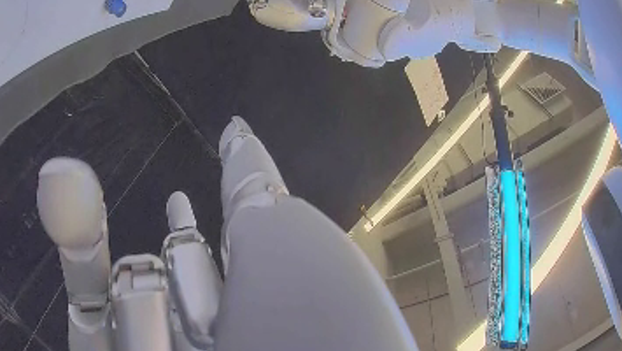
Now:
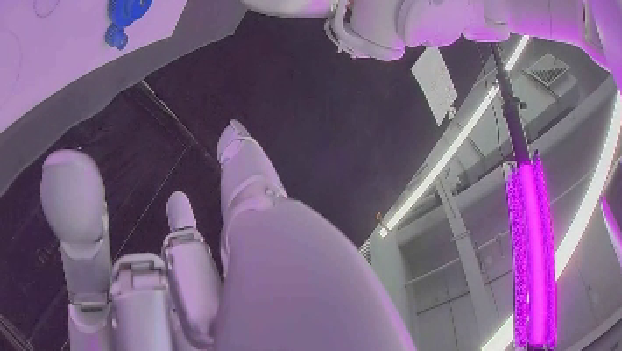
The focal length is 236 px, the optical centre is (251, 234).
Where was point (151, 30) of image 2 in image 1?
[149, 2]
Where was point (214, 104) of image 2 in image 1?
[207, 82]
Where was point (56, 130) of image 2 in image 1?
[52, 91]
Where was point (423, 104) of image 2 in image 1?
[414, 104]
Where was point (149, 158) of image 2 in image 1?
[139, 130]
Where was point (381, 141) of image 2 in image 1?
[369, 135]
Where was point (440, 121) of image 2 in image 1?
[430, 123]
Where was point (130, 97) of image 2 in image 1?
[123, 67]
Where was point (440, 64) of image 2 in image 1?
[434, 67]
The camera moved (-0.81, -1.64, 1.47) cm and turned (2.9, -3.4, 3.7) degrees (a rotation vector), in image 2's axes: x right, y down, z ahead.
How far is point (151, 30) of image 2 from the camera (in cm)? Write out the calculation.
In image 1: (149, 2)
Lens distortion: too large to triangulate
Estimated depth ≈ 27.4 cm
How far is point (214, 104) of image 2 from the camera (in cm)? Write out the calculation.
In image 1: (207, 82)
Lens distortion: too large to triangulate
Estimated depth ≈ 93.6 cm
